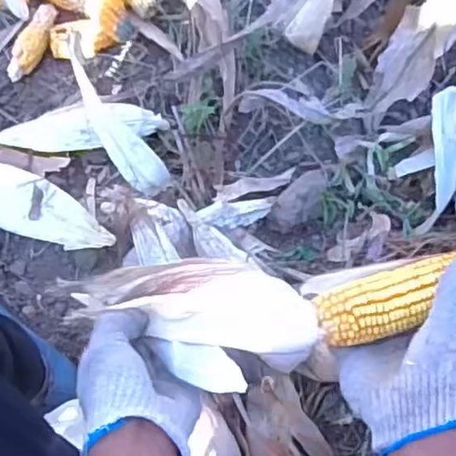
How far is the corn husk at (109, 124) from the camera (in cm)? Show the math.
Opposite edges: (67, 54), (161, 192)
Real span: about 19.6 cm
Apparent span = sqrt((161 - 67)^2 + (192 - 54)^2) = 167 px
Focal length: about 630 px
Distance from the camera = focal length * real span / apparent span = 630 * 19.6 / 167 = 73.9 cm
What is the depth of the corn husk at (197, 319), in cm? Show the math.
Opposite edges: (75, 293), (320, 341)
Real span: about 18.3 cm
Apparent span = sqrt((320 - 75)^2 + (341 - 293)^2) = 250 px
Distance from the camera = focal length * real span / apparent span = 630 * 18.3 / 250 = 46.1 cm
